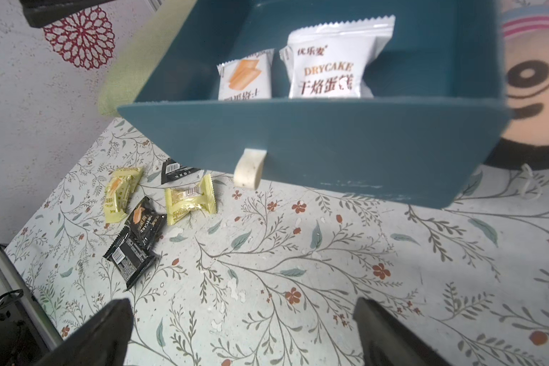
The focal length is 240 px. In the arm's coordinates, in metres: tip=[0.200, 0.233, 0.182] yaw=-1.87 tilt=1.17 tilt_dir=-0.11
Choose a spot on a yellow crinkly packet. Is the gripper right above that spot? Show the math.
Yellow crinkly packet: at (184, 200)
Where the gripper would land: (320, 353)
Gap right in the image ≈ -0.152 m
Gap up in the image ≈ 0.170 m
Image right, in the arm's axes = (cos(yaw), sin(yaw)) = (cos(-1.87), sin(-1.87)) = (-0.295, -0.956)
Image up, in the arm's axes = (-sin(yaw), cos(yaw)) = (0.956, -0.295)
Move = gap right × image right + gap up × image up = -0.152 × (-0.295, -0.956) + 0.170 × (0.956, -0.295) = (0.207, 0.095) m
Goal = tip + move = (0.200, 0.233) + (0.207, 0.095) = (0.407, 0.328) m
Distance to move = √(0.207² + 0.095²) = 0.228 m
Lined up (within 0.02 m)? 0.228 ≥ 0.02, so no
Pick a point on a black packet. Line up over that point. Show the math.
Black packet: at (146, 221)
Where the gripper would land: (320, 353)
Gap right in the image ≈ -0.223 m
Gap up in the image ≈ 0.157 m
Image right, in the arm's axes = (cos(yaw), sin(yaw)) = (cos(-1.87), sin(-1.87)) = (-0.295, -0.956)
Image up, in the arm's axes = (-sin(yaw), cos(yaw)) = (0.956, -0.295)
Move = gap right × image right + gap up × image up = -0.223 × (-0.295, -0.956) + 0.157 × (0.956, -0.295) = (0.216, 0.167) m
Goal = tip + move = (0.200, 0.233) + (0.216, 0.167) = (0.416, 0.400) m
Distance to move = √(0.216² + 0.167²) = 0.273 m
Lined up already (within 0.02 m)? 0.273 ≥ 0.02, so no
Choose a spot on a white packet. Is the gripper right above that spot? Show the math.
White packet: at (246, 73)
Where the gripper would land: (320, 353)
Gap right in the image ≈ 0.001 m
Gap up in the image ≈ 0.166 m
Image right, in the arm's axes = (cos(yaw), sin(yaw)) = (cos(-1.87), sin(-1.87)) = (-0.295, -0.956)
Image up, in the arm's axes = (-sin(yaw), cos(yaw)) = (0.956, -0.295)
Move = gap right × image right + gap up × image up = 0.001 × (-0.295, -0.956) + 0.166 × (0.956, -0.295) = (0.158, -0.050) m
Goal = tip + move = (0.200, 0.233) + (0.158, -0.050) = (0.358, 0.183) m
Distance to move = √(0.158² + (-0.050)²) = 0.166 m
Lined up (within 0.02 m)? 0.166 ≥ 0.02, so no
